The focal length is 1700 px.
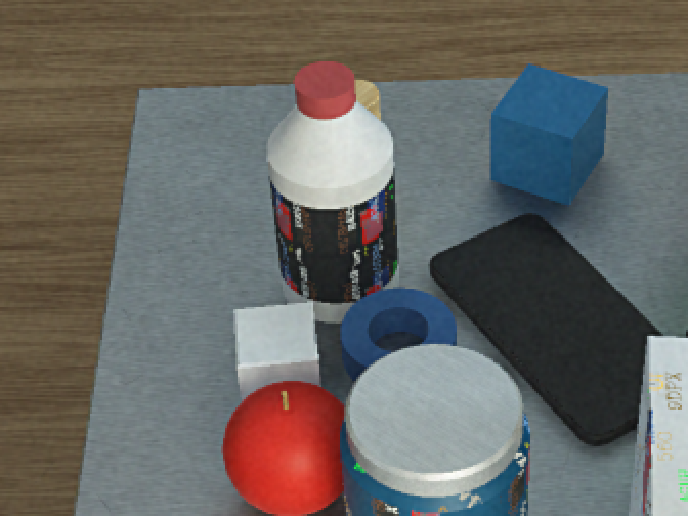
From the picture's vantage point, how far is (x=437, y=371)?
2.503 feet

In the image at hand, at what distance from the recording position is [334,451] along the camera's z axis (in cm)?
79.6

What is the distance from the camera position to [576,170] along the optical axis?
3.167 ft

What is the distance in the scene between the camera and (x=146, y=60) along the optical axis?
2075 millimetres

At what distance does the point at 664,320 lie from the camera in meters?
0.907

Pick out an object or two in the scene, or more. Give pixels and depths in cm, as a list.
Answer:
- cube [275, 347]: 85.4 cm
- jar [435, 474]: 72.2 cm
- block [547, 134]: 94.7 cm

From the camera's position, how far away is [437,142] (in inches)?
40.18

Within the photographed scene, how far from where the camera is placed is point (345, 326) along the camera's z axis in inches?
35.07
